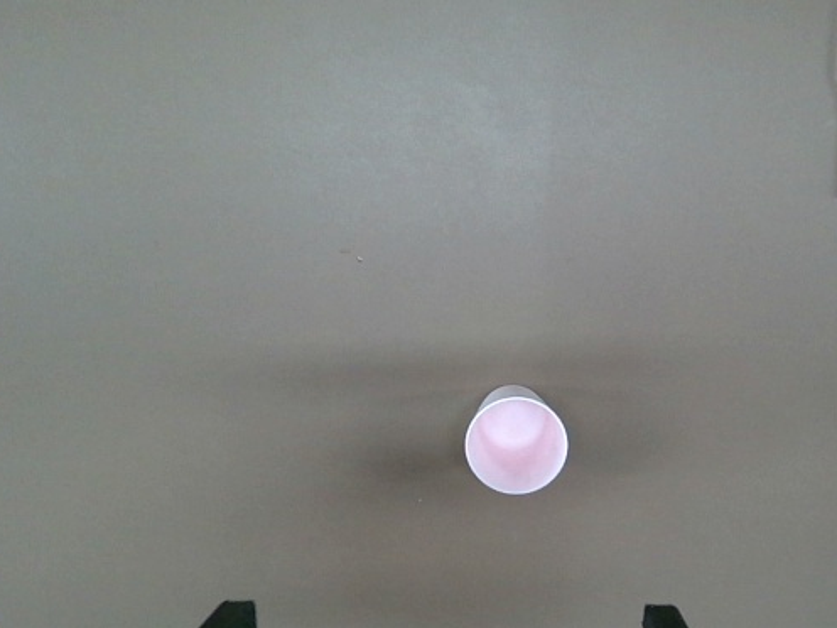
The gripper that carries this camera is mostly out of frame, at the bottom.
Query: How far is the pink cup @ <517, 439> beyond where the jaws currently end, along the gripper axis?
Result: 400 millimetres
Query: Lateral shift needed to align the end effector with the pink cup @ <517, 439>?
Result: 29 millimetres right
